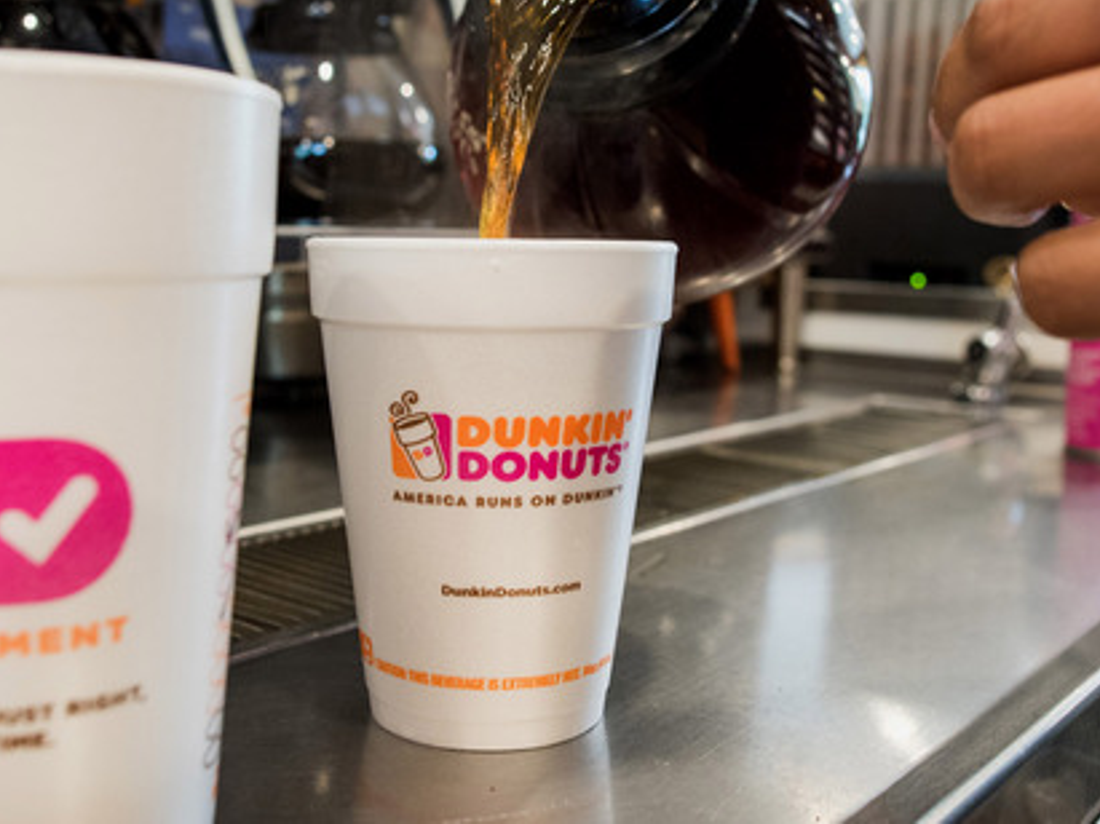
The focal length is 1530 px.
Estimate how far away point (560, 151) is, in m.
0.485
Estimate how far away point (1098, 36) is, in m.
0.282
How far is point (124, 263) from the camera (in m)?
0.267
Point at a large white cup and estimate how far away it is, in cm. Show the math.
Location: (491, 472)
Edges: (485, 750), (491, 242)
Size in the image = √((491 − 485)² + (750 − 242)²) = 508 px
Physical size ≈ 12.2 cm
Depth = focal length × physical size / size in the image = 1530 × 12.2 / 508 = 36.7 cm
